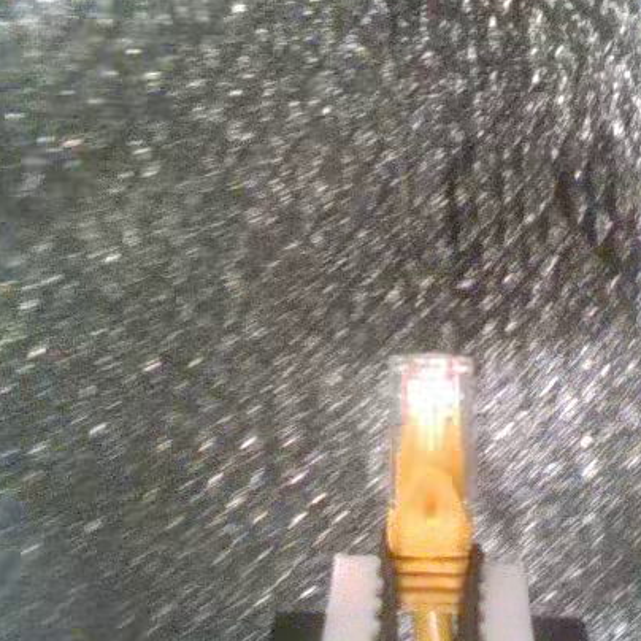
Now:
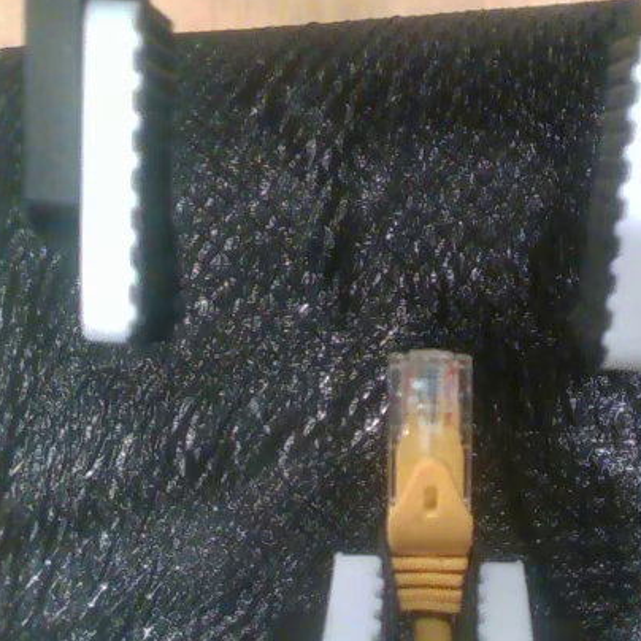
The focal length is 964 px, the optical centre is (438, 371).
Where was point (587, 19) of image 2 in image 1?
out of view
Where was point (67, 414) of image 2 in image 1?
out of view
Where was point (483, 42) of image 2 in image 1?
out of view
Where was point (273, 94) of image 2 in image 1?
out of view
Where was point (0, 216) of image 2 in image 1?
out of view
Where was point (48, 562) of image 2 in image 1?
out of view
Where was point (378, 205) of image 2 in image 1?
out of view
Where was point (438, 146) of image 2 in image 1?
out of view
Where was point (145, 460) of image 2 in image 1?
out of view
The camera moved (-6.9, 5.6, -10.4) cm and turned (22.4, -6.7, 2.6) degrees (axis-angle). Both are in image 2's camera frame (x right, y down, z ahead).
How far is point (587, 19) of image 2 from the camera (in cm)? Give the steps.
In image 1: out of view, so can't triangulate
Estimated depth: about 40.2 cm
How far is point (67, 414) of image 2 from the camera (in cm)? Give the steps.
In image 1: out of view, so can't triangulate
Estimated depth: about 40.6 cm
